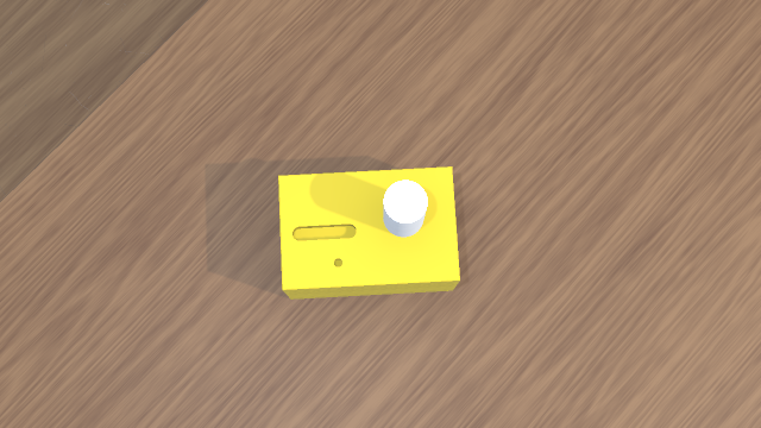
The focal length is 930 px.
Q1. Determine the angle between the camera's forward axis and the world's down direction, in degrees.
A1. 11

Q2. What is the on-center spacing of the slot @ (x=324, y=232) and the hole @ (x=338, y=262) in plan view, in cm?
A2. 2.1

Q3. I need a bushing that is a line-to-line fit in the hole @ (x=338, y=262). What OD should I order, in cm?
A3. 0.5

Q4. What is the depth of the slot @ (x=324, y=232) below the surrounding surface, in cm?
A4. 0.7

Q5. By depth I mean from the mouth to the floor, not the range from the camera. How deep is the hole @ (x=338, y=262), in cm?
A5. 0.5

